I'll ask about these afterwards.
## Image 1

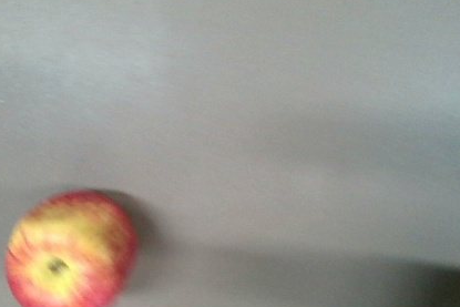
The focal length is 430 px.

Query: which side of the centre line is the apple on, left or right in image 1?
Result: Left
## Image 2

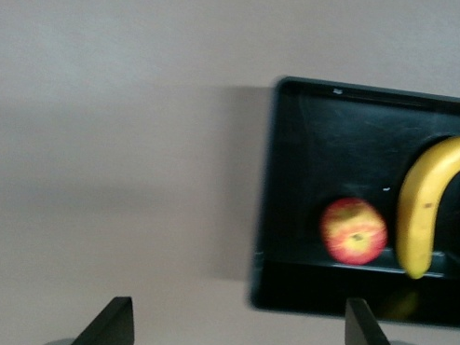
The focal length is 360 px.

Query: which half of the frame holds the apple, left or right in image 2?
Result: Right
